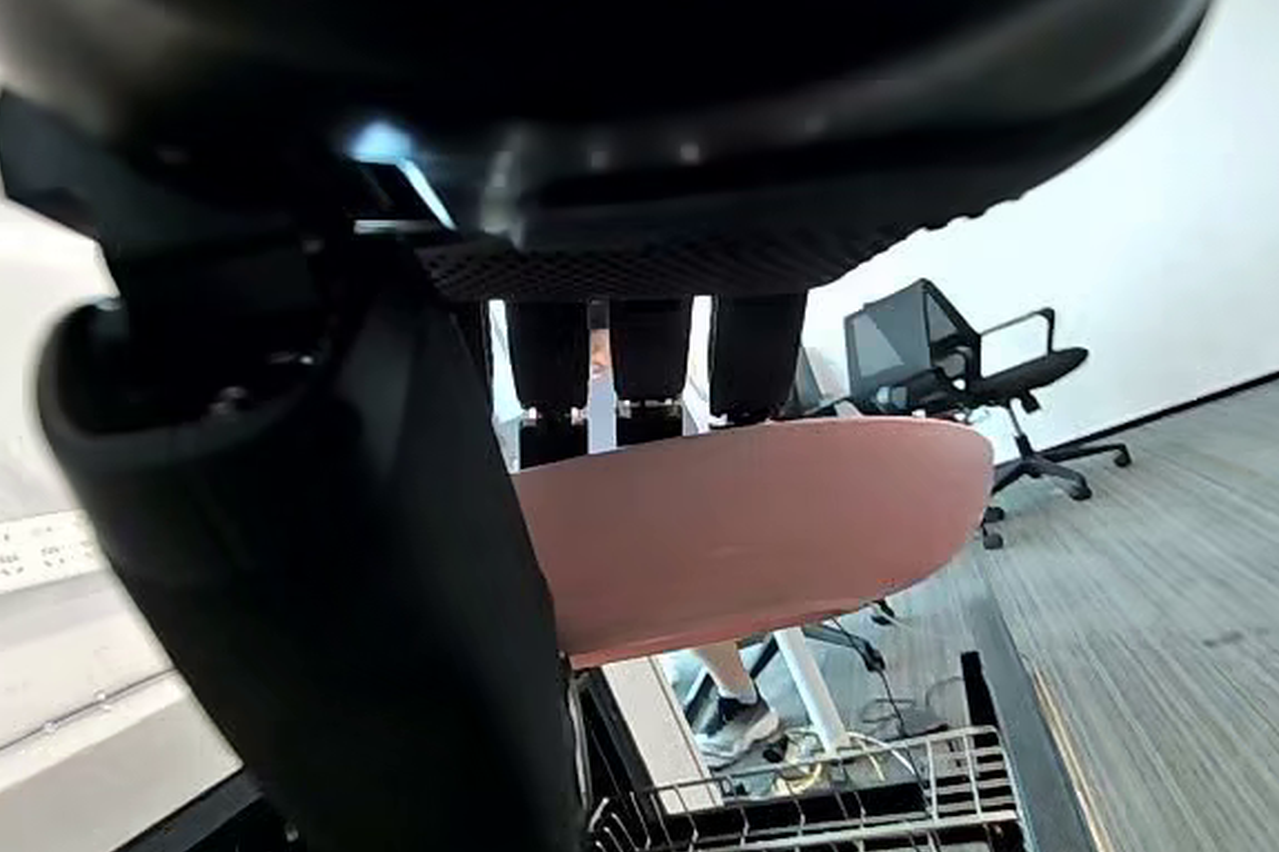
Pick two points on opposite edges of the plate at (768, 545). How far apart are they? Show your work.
Physical span ≈ 3.1 cm
Opposite edges: (746, 429), (784, 628)
Span in the image = sqrt((784 - 746)^2 + (628 - 429)^2) = 203 px
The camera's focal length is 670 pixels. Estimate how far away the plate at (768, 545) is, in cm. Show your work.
Depth = focal length * physical span / span in the image = 670 * 3.1 / 203 = 10.2 cm
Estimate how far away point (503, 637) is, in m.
0.065
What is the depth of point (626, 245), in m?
0.061
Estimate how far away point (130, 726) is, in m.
0.285
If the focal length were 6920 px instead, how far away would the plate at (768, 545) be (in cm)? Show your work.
Depth = focal length * physical span / span in the image = 6920 * 3.1 / 203 = 105.7 cm
